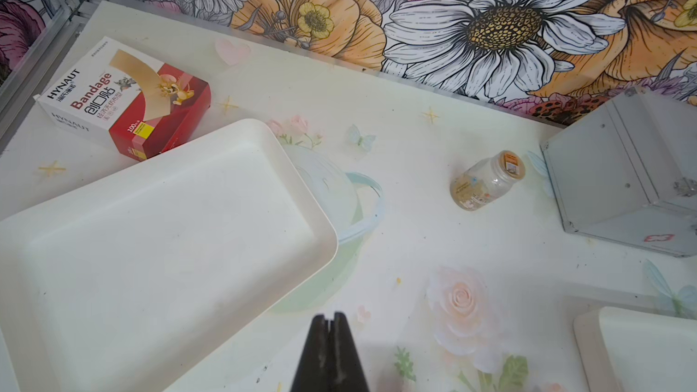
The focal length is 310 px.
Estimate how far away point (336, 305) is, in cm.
34.8
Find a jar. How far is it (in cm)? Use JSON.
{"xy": [487, 181], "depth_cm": 40.9}
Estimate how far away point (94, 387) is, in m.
0.261
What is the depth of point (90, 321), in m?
0.280
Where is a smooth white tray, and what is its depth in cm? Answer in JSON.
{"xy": [650, 357], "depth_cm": 43.3}
